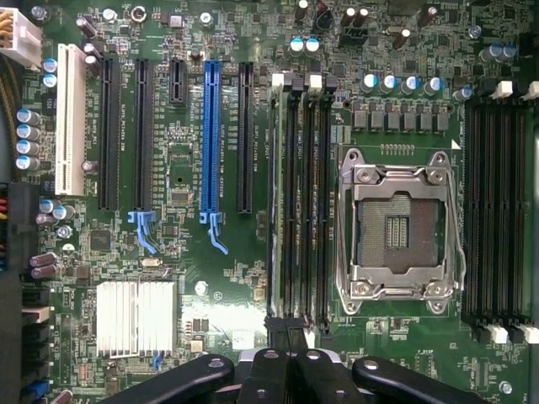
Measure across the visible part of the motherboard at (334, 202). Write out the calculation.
Real size: about 31.2 cm
Edges: (39, 202), (531, 202)
Apparent size = 531 - 39 = 492 px
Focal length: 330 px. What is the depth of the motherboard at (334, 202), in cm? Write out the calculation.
Distance = focal length * real size / apparent size = 330 * 31.2 / 492 = 20.9 cm
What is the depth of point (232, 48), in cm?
20.8
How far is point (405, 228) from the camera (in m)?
0.21
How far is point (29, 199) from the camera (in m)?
0.19
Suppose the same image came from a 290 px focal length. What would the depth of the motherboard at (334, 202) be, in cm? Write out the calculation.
Distance = focal length * real size / apparent size = 290 * 31.2 / 492 = 18.4 cm
